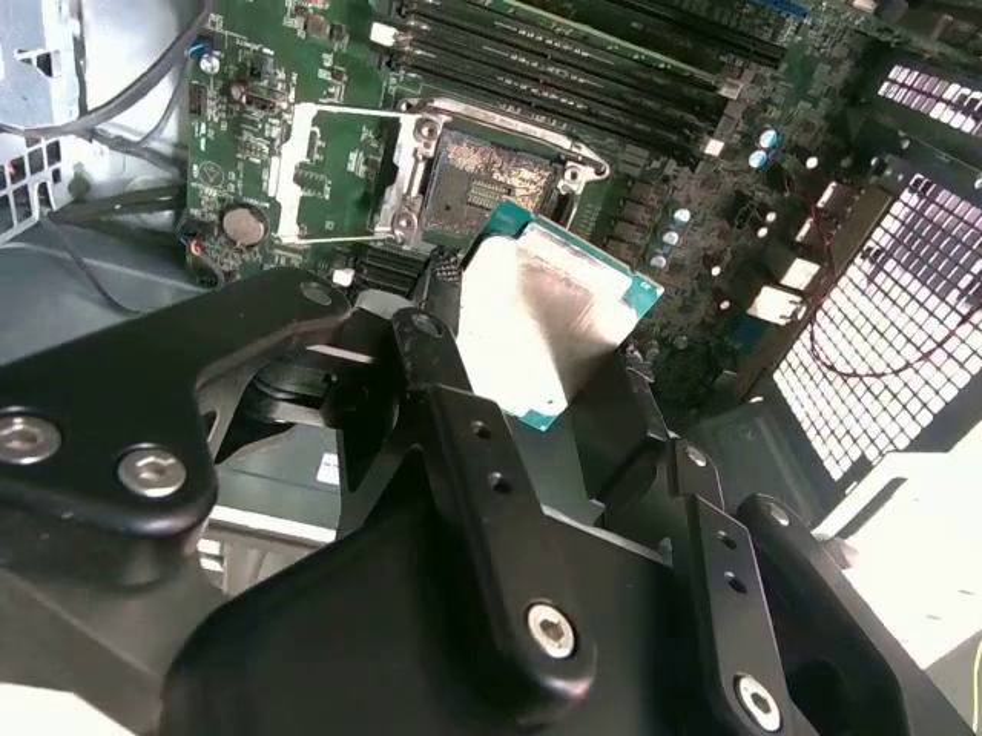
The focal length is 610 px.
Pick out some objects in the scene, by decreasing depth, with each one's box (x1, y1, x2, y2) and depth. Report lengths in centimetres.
- black cable: [48, 184, 186, 224]; 31.1 cm
- green computer motherboard: [186, 0, 910, 406]; 28.5 cm
- black memory slot: [397, 55, 695, 164]; 27.3 cm
- black memory slot: [413, 28, 709, 136]; 26.9 cm
- black memory slot: [407, 0, 726, 126]; 26.2 cm
- black cable: [5, 0, 215, 138]; 23.3 cm

